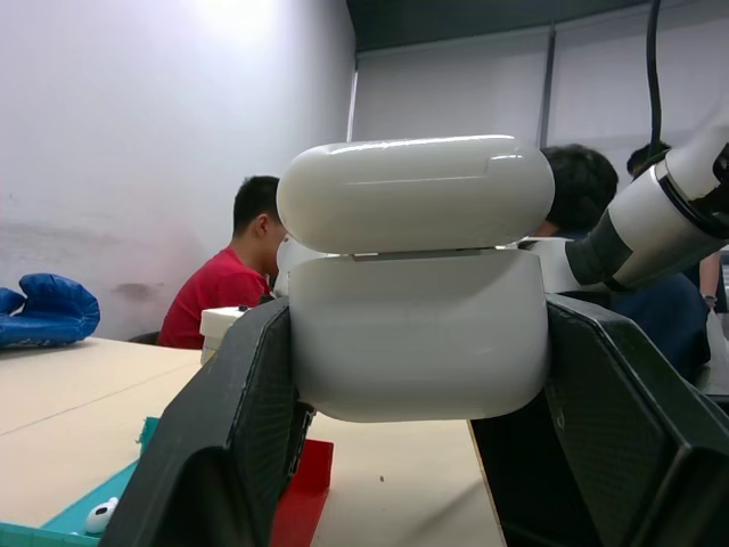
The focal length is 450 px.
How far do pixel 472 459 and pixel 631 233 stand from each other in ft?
0.776

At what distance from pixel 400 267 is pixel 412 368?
0.063 feet

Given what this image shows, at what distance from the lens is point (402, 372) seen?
0.270 ft

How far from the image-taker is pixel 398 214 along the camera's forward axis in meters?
0.081

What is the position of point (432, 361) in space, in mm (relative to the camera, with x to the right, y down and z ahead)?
(13, 15, 82)

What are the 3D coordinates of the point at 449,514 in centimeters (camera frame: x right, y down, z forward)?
(6.1, 16.2, 31.1)

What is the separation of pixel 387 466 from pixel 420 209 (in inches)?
13.42

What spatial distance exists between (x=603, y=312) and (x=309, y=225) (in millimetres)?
55

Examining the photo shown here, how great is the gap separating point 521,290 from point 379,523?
0.260 meters

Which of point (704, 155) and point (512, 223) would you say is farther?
point (704, 155)

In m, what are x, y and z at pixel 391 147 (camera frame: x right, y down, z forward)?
(0.005, -0.024, 0.082)

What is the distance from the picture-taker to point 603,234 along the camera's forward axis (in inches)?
12.70

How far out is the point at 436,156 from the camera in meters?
0.080

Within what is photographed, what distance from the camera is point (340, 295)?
8.7cm

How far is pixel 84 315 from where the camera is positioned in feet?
2.612

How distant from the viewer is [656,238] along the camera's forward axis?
0.287 m

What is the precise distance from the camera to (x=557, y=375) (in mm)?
84

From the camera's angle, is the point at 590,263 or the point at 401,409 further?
the point at 590,263

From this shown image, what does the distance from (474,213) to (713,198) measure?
255mm

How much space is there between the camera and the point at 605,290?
334 mm

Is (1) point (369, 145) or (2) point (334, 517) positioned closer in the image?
(1) point (369, 145)
